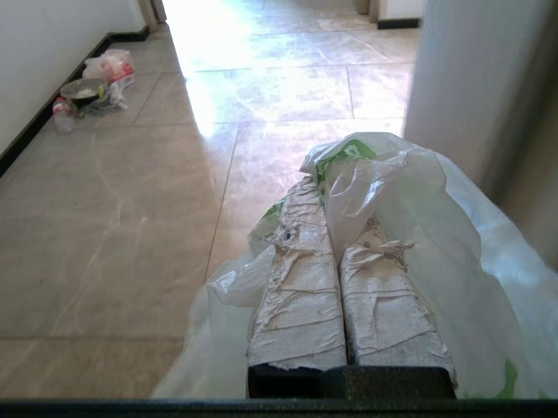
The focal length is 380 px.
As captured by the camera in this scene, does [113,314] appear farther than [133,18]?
No

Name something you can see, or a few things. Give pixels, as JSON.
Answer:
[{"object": "trash bag", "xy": [446, 250]}]

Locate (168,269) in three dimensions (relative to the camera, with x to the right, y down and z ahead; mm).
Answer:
(-276, 153, 959)

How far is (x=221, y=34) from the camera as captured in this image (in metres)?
1.962

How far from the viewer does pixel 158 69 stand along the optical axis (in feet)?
5.702

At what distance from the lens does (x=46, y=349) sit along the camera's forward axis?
2.752 feet

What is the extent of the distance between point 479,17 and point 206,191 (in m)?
0.992

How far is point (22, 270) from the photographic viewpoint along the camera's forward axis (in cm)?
99.9

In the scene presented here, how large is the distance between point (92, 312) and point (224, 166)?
1.838 ft

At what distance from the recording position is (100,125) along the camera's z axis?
4.748ft

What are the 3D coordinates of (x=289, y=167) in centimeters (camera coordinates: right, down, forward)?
(3.2, -13.0, 119.1)

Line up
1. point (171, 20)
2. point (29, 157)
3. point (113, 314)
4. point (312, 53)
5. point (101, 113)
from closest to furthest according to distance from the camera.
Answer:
point (113, 314)
point (29, 157)
point (101, 113)
point (312, 53)
point (171, 20)

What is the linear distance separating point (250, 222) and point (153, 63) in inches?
45.11

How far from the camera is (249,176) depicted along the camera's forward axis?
1.179m

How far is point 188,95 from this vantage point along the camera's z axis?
154.9 cm

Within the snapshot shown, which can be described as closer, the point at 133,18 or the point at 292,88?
the point at 292,88

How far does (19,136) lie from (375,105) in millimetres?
1282

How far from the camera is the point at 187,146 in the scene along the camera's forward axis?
130.8 cm
